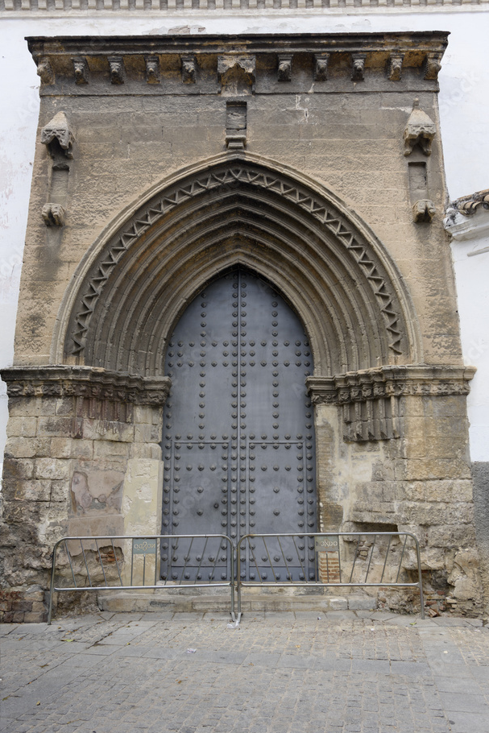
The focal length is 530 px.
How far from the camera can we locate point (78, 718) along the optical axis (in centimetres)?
297

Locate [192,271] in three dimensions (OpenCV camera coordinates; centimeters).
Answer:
(-65, -119, 673)

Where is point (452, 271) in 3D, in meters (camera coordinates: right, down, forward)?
(2.30, -1.05, 5.90)

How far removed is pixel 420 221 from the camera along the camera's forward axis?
604 centimetres

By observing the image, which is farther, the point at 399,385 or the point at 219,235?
the point at 219,235

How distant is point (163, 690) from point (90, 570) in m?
2.35

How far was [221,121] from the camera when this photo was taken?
644cm

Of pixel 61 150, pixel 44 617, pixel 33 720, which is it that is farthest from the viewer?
pixel 61 150

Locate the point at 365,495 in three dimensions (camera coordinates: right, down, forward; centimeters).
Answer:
(133, 142, 578)

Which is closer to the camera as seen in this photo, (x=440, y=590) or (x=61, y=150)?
(x=440, y=590)

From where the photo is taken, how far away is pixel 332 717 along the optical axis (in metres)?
2.98

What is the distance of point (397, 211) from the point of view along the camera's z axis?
6.09 m

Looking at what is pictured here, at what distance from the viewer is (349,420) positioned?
6.06 metres

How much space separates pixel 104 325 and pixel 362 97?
13.4ft

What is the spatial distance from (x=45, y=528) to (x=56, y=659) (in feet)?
5.05

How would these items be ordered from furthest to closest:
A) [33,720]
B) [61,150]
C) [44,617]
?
[61,150], [44,617], [33,720]

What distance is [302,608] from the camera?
17.0 feet

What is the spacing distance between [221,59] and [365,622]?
635 cm

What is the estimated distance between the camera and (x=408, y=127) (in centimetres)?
610

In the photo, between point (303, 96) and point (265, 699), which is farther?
point (303, 96)

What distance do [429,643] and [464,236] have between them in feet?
13.5

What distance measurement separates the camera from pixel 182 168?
20.6 feet

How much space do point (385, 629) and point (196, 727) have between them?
93.9 inches
